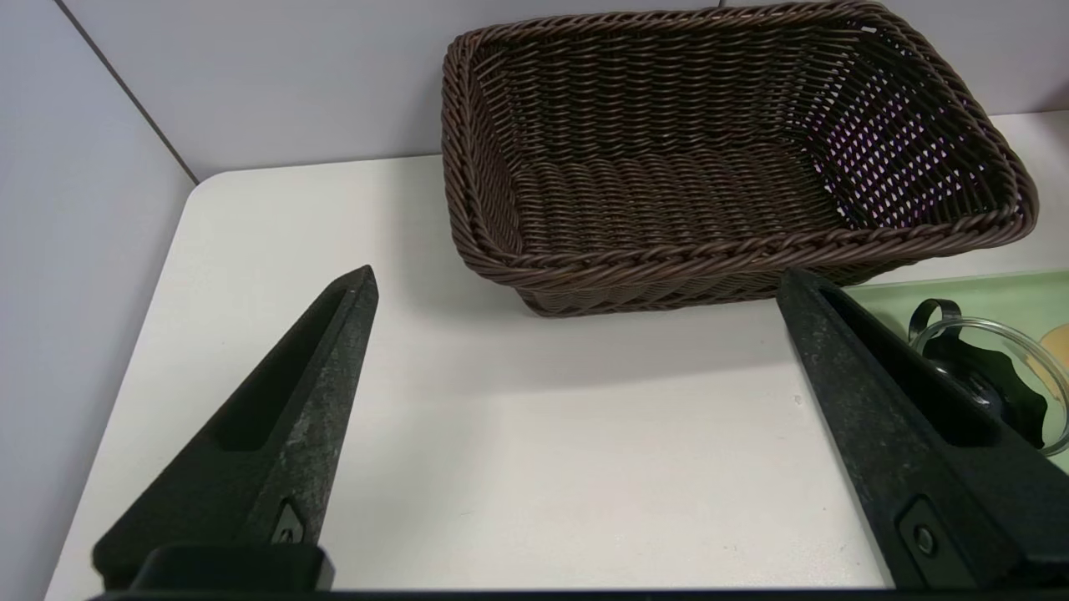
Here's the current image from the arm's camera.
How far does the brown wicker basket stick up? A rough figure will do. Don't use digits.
Ten centimetres.
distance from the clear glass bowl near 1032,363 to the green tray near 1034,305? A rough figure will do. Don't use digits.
Six centimetres.
